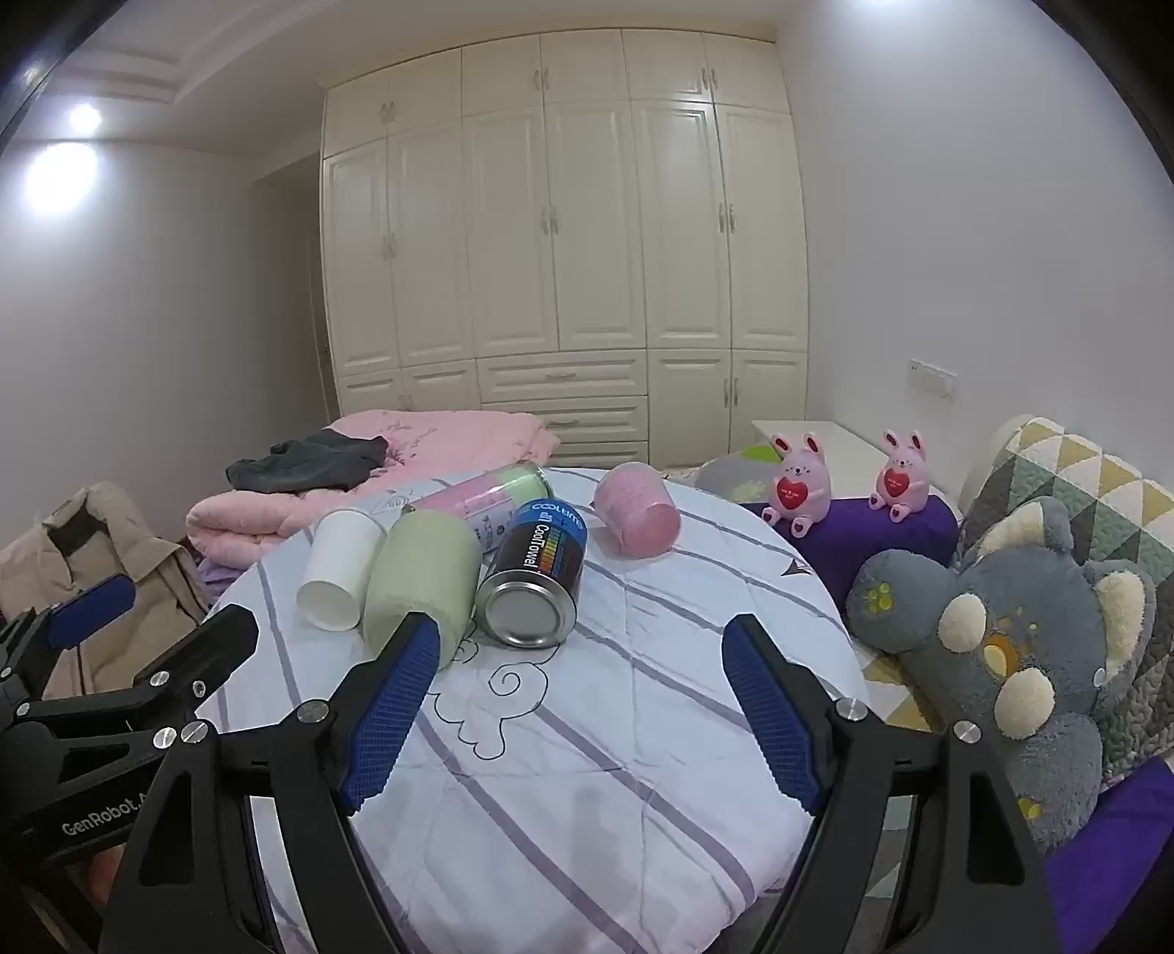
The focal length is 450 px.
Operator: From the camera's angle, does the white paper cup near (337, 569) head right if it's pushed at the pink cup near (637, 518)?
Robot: yes
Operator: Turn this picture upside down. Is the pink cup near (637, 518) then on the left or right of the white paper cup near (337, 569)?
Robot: left
